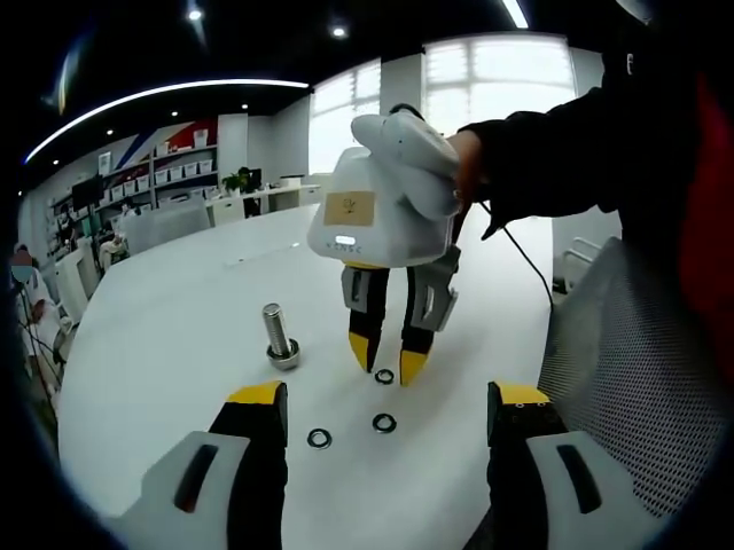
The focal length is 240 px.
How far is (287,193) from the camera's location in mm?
3338

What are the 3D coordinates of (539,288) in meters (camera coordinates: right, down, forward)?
(0.307, 0.014, 0.399)

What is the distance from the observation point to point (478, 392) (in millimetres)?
201

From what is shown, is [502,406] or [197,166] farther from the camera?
[197,166]

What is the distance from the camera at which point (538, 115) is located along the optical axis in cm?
16.6

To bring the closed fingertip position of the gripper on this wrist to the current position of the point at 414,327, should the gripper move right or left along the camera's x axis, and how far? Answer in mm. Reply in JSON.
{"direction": "right", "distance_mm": 23}

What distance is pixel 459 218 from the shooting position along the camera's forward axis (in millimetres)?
165

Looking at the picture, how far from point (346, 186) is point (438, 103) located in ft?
10.754

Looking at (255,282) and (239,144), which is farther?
(239,144)

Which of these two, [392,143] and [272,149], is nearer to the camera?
[392,143]

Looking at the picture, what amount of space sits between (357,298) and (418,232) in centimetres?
10.8

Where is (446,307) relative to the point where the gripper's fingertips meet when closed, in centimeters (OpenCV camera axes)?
(4.4, -3.9, 5.6)

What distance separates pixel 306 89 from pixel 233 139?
6.855ft

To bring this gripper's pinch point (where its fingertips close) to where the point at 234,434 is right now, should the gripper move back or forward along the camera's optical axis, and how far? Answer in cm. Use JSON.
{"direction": "back", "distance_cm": 5.7}

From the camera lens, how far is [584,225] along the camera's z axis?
5.650ft

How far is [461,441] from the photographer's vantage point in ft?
0.510

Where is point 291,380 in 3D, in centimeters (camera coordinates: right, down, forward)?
(-8.7, 9.9, 21.4)

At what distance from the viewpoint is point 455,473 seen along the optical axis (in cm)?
13.0

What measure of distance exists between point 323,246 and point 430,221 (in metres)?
0.052

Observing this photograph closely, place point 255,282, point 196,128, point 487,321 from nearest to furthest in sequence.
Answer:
point 487,321
point 255,282
point 196,128

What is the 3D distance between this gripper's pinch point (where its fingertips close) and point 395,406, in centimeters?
9.4

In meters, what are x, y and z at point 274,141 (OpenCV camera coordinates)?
(-2.629, -3.459, 4.922)

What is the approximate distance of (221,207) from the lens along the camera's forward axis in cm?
244.0

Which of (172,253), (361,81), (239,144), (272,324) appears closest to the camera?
(272,324)

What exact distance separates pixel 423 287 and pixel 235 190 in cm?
355.5

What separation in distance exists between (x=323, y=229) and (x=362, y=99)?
421.3cm

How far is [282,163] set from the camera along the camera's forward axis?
4915 mm
